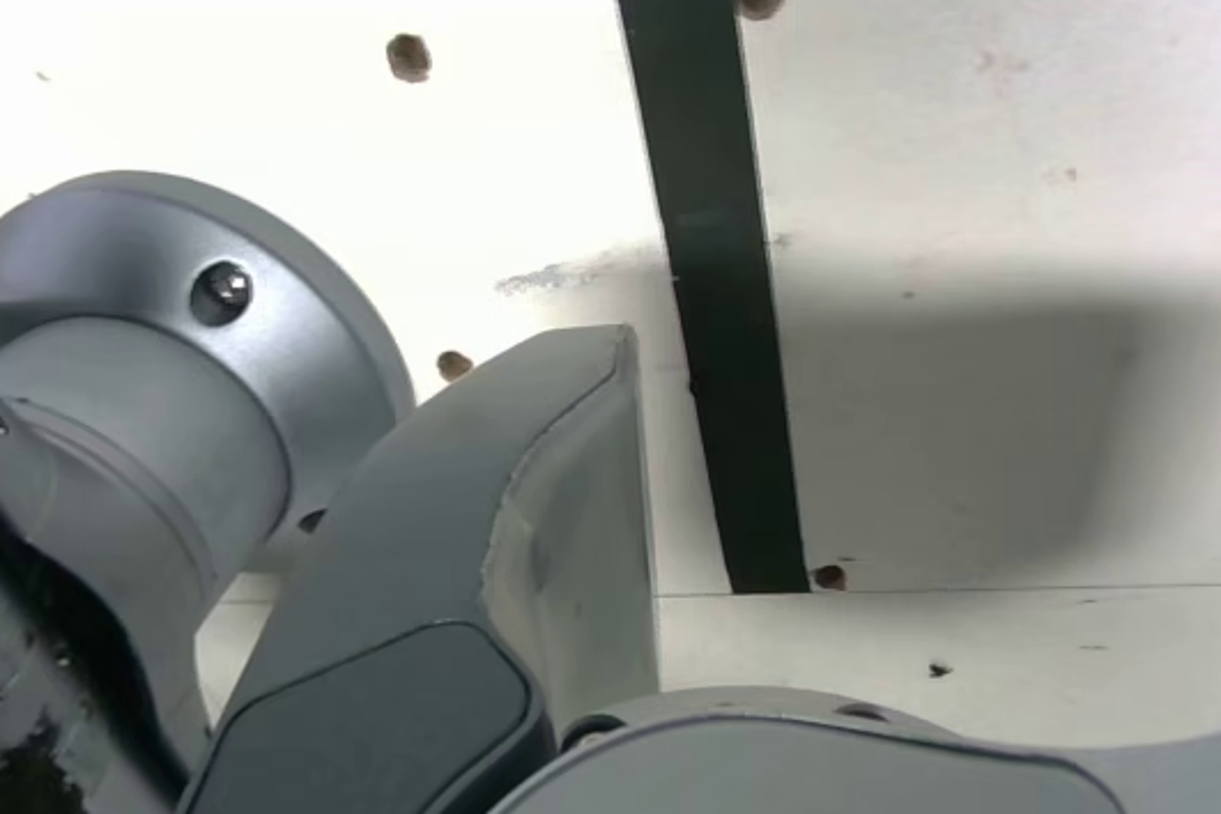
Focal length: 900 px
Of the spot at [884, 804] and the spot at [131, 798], the spot at [131, 798] is lower.
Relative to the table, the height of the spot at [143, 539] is 6.5 centimetres.
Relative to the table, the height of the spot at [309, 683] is 12.3 centimetres.
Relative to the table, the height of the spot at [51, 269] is 2.0 centimetres.
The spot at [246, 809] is 13.3 centimetres above the table.
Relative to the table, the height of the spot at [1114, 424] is 0.0 centimetres.
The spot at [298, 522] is 2.1 centimetres above the table.
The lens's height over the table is 16.5 centimetres.
